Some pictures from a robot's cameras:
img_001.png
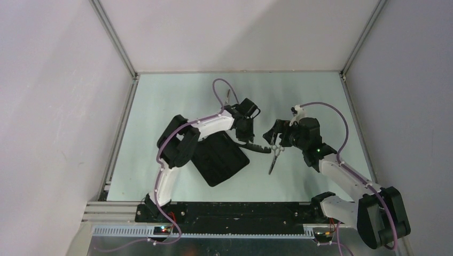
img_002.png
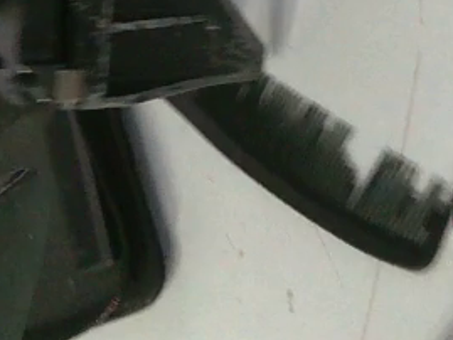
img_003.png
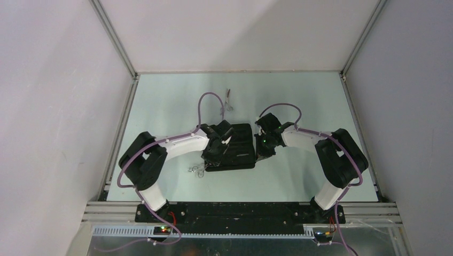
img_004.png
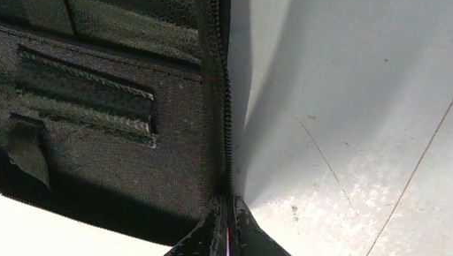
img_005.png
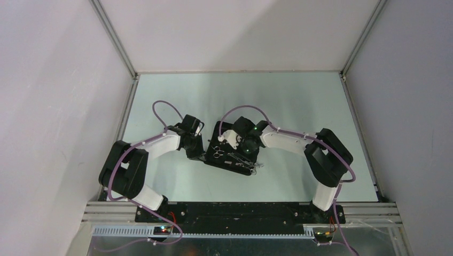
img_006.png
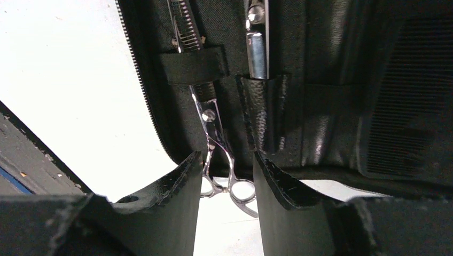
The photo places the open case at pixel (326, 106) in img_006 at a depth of thirteen centimetres.
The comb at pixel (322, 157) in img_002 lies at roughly twenty-six centimetres from the camera.
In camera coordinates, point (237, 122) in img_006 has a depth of fifteen centimetres.
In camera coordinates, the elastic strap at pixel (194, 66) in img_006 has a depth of thirteen centimetres.
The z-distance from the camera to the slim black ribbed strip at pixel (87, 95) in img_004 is fourteen centimetres.
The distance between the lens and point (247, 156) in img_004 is thirteen centimetres.
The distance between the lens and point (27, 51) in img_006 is fifteen centimetres.
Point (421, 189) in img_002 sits twenty-four centimetres from the camera.
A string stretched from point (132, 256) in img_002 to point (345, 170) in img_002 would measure nine centimetres.
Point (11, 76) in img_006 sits sixteen centimetres from the camera.
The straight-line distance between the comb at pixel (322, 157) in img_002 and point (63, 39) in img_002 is eleven centimetres.
